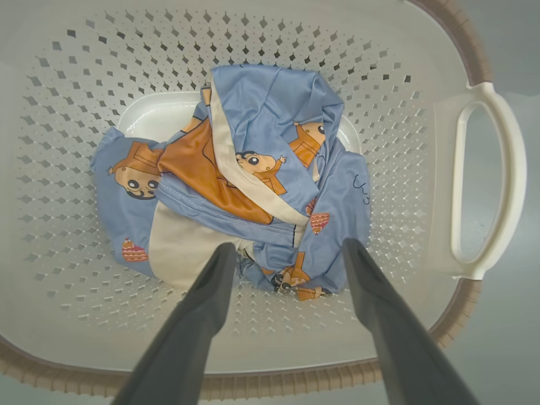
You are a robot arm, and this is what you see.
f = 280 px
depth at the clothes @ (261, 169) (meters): 0.235
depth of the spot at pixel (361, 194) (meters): 0.255
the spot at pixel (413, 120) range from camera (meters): 0.196
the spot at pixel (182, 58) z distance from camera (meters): 0.217
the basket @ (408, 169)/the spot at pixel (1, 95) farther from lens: basket @ (408, 169)
